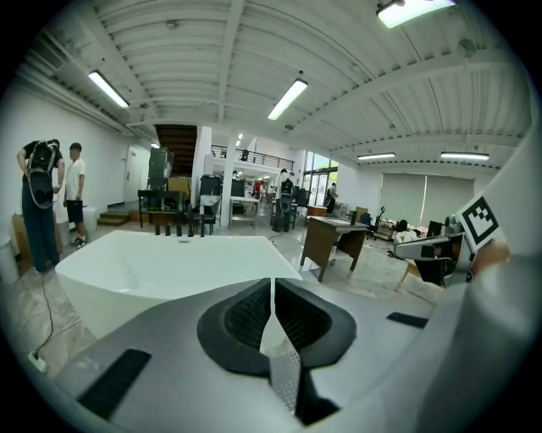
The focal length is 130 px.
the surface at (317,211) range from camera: 4.07 metres
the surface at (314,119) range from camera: 2.28 metres
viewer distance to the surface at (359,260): 2.15 metres
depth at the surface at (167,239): 0.86 metres
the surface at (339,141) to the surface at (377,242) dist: 3.43 metres
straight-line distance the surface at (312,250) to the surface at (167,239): 1.61 metres
